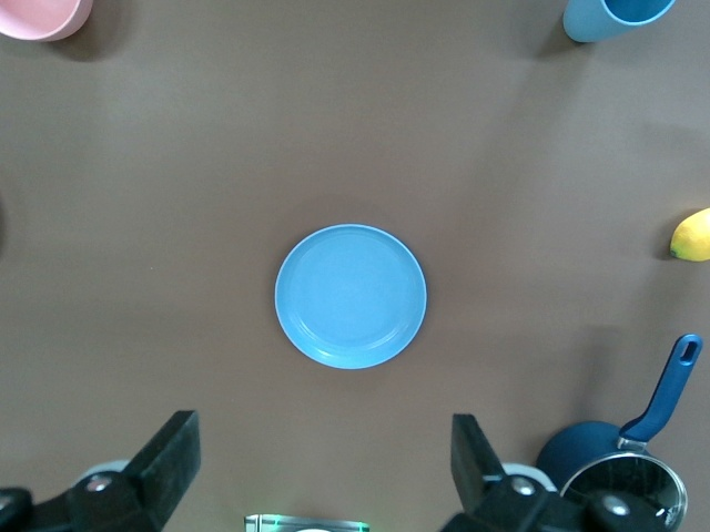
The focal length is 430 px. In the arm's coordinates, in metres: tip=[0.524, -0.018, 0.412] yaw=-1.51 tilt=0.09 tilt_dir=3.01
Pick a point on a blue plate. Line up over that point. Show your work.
Blue plate: at (351, 287)
Going straight down, the gripper lands at: (351, 250)
Offset right in the picture ≈ -0.002 m
Offset up in the picture ≈ -0.051 m
Picture right, in the arm's axes = (cos(yaw), sin(yaw)) = (cos(-1.51), sin(-1.51)) = (0.061, -0.998)
Picture up, in the arm's axes = (-sin(yaw), cos(yaw)) = (0.998, 0.061)
Move = offset right × picture right + offset up × picture up = -0.002 × (0.061, -0.998) + (-0.051) × (0.998, 0.061) = (-0.051, -0.001) m
Goal = tip + move = (0.524, -0.018) + (-0.051, -0.001) = (0.473, -0.019) m
Distance to move = √((-0.051)² + (-0.001)²) = 0.051 m
Lined up to begin with (within 0.02 m)? 0.051 ≥ 0.02, so no
